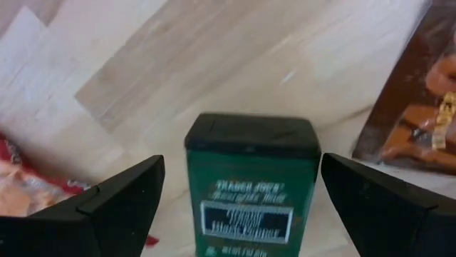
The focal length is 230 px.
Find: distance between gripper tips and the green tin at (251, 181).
10 mm

